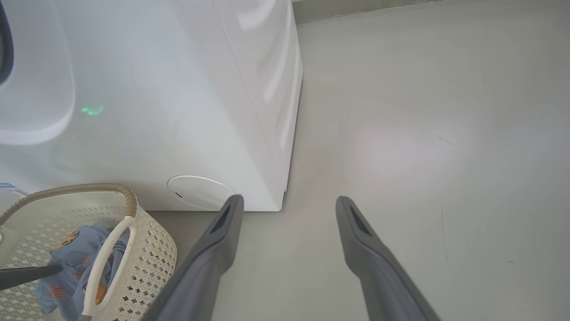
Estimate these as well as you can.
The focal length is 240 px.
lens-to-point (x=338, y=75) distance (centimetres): 60.0
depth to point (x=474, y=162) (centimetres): 36.8
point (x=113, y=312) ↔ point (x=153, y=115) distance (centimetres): 21.2
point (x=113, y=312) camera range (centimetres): 23.9
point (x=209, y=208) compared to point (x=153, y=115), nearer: point (x=153, y=115)
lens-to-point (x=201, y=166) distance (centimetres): 28.5
